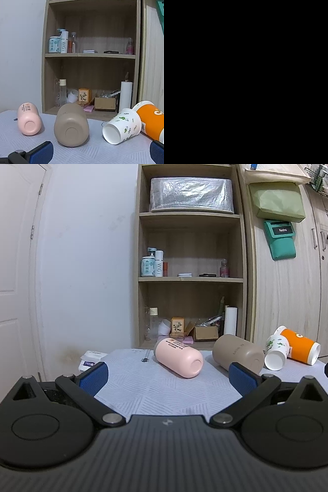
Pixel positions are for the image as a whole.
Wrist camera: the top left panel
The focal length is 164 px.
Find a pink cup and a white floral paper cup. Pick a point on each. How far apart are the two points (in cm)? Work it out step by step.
Pink cup: at (29, 122), depth ≈ 36.3 cm
White floral paper cup: at (122, 127), depth ≈ 35.6 cm
Difference across the image ≈ 21.5 cm
Depth difference = 36.3 - 35.6 = 0.7 cm
Straight-line distance = √(difference across the image² + depth difference²) = √(21.5² + 0.7²) = 21.5 cm
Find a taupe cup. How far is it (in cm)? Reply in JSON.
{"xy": [71, 128], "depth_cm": 32.4}
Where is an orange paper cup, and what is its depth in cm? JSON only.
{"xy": [158, 124], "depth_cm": 37.0}
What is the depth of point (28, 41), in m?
1.161
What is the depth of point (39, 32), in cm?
113.2
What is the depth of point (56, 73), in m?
0.965
